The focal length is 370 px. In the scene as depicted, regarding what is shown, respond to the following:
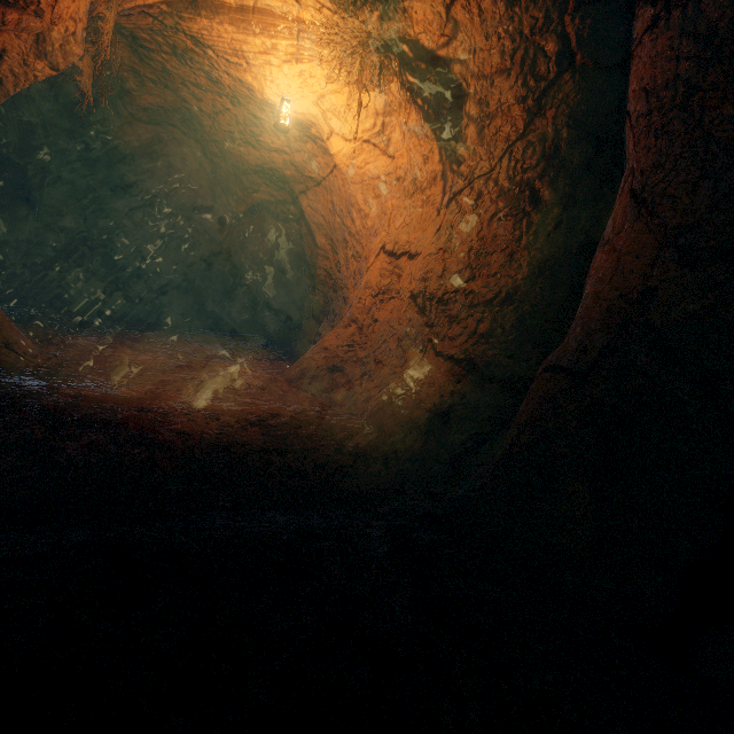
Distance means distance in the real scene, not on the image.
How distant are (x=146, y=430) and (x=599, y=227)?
13.8 feet

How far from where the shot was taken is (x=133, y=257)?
360 inches

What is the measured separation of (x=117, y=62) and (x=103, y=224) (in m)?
4.92

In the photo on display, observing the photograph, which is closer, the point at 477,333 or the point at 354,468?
the point at 354,468

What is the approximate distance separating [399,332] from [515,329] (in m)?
1.88

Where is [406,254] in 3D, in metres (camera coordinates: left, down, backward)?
(-0.60, -1.70, -5.53)

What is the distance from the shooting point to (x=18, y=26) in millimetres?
3555

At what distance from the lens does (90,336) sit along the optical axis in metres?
6.13

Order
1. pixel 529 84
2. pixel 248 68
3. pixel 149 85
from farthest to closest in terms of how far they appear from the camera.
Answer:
pixel 149 85 → pixel 248 68 → pixel 529 84

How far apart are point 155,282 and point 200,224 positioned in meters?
1.89

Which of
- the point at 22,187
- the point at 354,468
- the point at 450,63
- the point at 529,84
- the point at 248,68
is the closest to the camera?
the point at 354,468

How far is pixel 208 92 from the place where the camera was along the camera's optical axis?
6676mm

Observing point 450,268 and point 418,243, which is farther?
point 418,243

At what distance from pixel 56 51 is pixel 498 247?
17.4ft

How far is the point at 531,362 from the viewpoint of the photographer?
132 inches

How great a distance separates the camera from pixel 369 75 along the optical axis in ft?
16.6

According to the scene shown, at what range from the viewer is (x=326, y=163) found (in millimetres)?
7305

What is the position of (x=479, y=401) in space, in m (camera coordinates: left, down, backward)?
(-1.05, 0.32, -3.41)

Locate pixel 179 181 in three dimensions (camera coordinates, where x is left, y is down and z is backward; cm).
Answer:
(453, -448, -888)

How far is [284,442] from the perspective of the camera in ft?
10.4

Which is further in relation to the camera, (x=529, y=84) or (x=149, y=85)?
(x=149, y=85)

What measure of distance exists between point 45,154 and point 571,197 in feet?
34.7

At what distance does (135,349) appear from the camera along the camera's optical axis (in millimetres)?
6039
